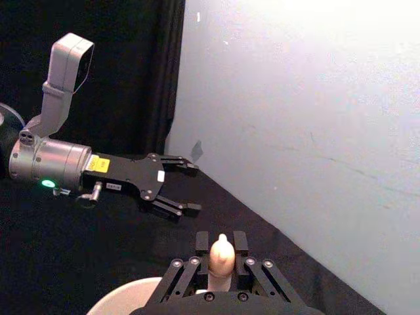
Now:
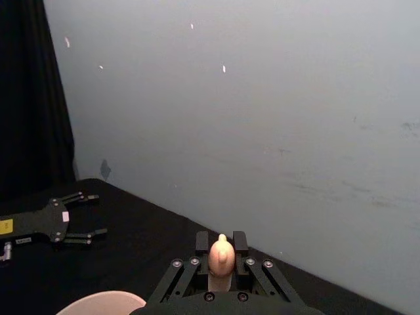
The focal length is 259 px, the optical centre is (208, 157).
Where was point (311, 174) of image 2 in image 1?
out of view
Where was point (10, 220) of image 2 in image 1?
[107, 161]
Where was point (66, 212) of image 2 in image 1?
[162, 172]
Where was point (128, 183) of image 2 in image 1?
[218, 171]
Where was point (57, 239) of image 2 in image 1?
[147, 198]
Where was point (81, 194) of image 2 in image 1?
[180, 159]
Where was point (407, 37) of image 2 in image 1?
out of view
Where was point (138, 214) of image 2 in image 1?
[223, 206]
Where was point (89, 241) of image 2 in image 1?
[179, 213]
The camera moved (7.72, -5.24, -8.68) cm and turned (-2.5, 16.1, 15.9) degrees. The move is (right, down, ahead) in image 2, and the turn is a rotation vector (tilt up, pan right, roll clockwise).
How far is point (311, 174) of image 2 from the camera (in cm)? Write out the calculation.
In image 1: out of view, so can't triangulate
Depth by eye ~ 43.6 cm
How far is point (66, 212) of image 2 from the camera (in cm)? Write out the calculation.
In image 1: (162, 172)
Lens distortion: small
Corrected for the turn = (162, 172) rotated by (2.5, -16.1, -15.9) degrees = (87, 185)
Parallax in y = 185 - 212 = -27 px
Pixels from centre = 185 - 157 = 28 px
Depth = (focal length * move down - pixels from centre * move ahead) / parallax = (259 * (-5.24) - 28 * (-8.68)) / (-27) = (-1357.16 - (-243.04)) / (-27) = -1114.12 / (-27) = 41.3 cm
